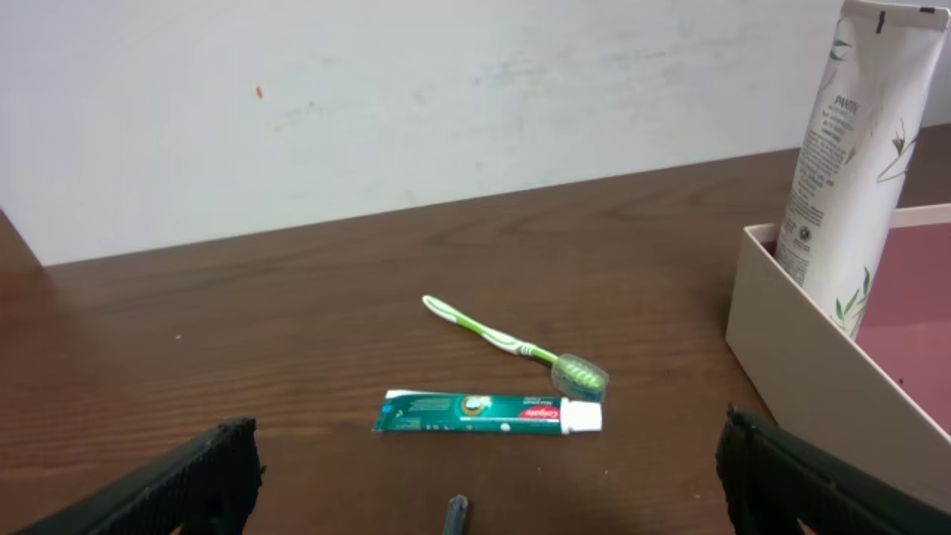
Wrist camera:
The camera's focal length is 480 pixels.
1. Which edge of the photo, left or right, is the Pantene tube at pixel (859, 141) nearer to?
Right
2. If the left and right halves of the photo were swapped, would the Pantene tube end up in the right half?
No
